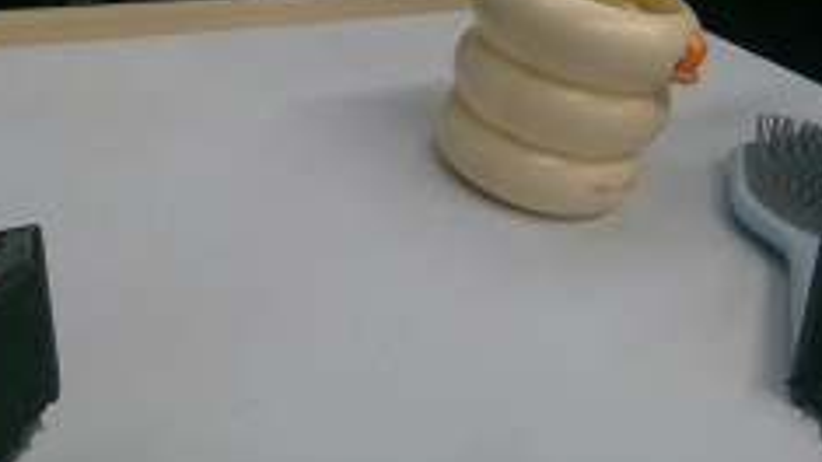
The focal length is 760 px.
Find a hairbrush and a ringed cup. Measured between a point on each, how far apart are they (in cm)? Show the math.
Hairbrush: at (806, 194), depth ~ 37.8 cm
Ringed cup: at (568, 85), depth ~ 31.7 cm
Gap across the image ~ 14.4 cm
Depth gap = 37.8 - 31.7 = 6.1 cm
Distance = sqrt(gap across the image**2 + depth gap**2) = sqrt(14.4**2 + 6.1**2) = 15.6 cm
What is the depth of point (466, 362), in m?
0.265
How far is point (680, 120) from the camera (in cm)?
49.1
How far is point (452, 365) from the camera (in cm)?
26.2
